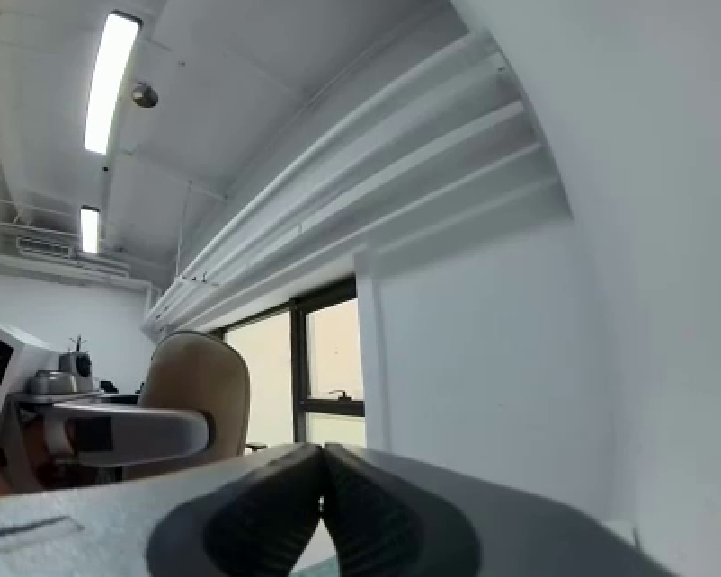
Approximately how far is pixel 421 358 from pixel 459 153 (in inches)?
36.98

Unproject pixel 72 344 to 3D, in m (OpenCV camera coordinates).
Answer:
(-4.719, 0.853, 2.965)

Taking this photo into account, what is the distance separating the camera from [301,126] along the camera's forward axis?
6.845 ft

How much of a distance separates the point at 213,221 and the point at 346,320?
233.2 centimetres

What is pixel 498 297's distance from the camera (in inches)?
40.44

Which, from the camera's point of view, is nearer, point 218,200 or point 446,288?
point 446,288

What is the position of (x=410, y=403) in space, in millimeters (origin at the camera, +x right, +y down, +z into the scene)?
(238, 519, 1173)

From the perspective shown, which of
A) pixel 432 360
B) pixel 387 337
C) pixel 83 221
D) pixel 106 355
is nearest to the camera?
pixel 432 360

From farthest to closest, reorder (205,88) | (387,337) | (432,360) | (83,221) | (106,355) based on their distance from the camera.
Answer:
(106,355) > (83,221) > (205,88) > (387,337) > (432,360)

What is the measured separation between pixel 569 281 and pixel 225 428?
3.635ft

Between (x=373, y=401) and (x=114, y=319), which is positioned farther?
(x=114, y=319)

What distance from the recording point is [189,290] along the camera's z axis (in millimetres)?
2536

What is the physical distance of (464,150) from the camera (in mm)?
1144

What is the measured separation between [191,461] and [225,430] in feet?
0.099

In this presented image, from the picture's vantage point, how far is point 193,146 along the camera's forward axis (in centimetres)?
228.2

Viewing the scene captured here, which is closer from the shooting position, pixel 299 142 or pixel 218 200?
pixel 299 142

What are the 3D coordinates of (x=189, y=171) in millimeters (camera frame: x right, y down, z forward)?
(-1872, -1356, 2577)

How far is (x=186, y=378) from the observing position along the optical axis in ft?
0.488

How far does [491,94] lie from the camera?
0.864 meters

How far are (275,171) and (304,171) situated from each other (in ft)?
4.001

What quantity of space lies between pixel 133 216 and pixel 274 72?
9.492 feet

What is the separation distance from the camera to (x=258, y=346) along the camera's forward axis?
106.63 inches

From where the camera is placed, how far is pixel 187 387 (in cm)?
14.6
